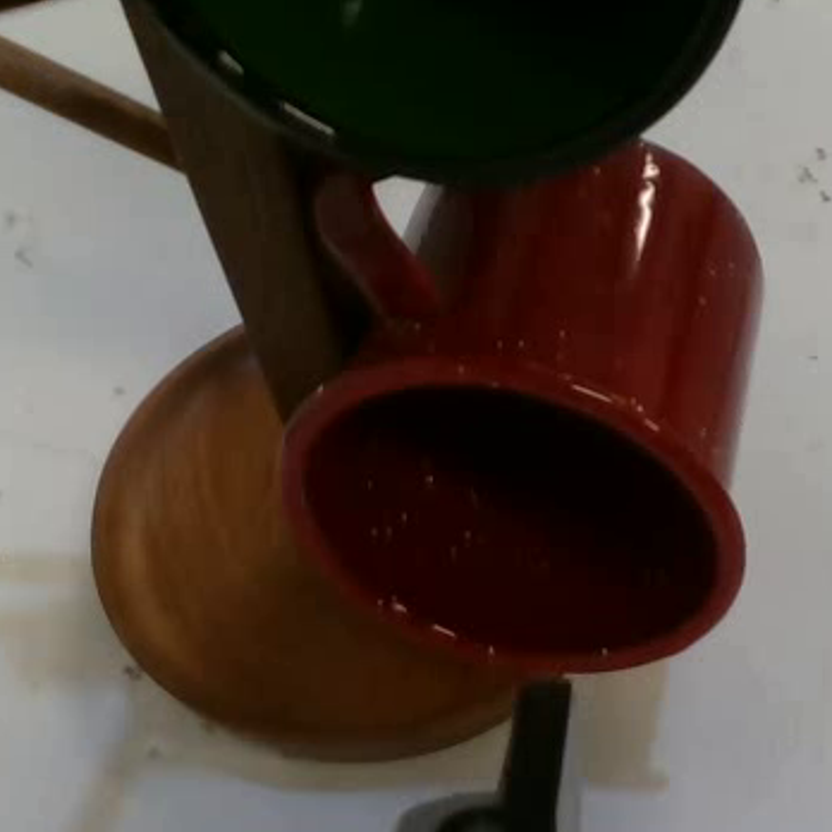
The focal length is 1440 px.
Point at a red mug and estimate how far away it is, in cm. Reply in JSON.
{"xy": [512, 472], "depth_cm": 36.2}
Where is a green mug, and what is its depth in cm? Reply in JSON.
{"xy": [438, 39], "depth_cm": 24.3}
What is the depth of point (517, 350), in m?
0.278
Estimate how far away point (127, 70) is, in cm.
52.8
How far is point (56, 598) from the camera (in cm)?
39.9
